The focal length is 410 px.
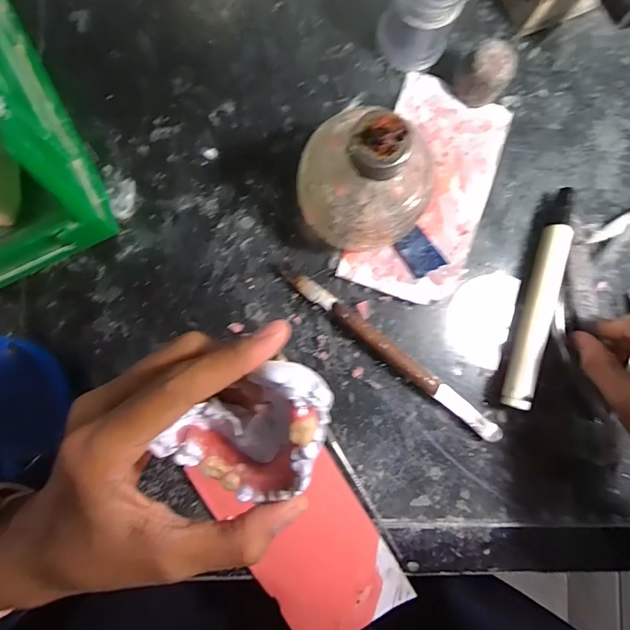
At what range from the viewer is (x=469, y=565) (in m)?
0.263

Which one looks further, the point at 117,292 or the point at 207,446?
the point at 117,292

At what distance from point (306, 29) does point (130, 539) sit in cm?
30.2

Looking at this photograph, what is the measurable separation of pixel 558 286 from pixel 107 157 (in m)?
0.294

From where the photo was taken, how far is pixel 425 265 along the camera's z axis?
0.860 feet

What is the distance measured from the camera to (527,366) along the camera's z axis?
0.835 ft

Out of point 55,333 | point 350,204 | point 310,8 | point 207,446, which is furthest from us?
point 310,8

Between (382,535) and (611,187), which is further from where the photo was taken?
(611,187)

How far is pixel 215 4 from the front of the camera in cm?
26.6

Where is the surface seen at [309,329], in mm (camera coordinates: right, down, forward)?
(-3, 9, 261)

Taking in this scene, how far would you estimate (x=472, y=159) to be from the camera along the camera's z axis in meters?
0.272

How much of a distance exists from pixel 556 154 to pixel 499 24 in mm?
97

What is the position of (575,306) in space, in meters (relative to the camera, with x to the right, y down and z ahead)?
(0.171, -0.005, 0.270)

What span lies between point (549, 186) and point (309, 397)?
0.241 m

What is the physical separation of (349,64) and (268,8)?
2.52 inches

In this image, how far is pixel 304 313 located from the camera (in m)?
0.260

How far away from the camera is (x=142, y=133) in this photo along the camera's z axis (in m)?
0.257

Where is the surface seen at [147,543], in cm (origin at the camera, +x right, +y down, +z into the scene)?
(-6.3, 8.5, 15.3)

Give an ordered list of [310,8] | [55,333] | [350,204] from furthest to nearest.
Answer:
1. [310,8]
2. [55,333]
3. [350,204]

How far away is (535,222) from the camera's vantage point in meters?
0.278

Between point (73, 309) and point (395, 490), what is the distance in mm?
229

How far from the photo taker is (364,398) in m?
0.263

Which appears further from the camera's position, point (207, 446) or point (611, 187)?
point (611, 187)
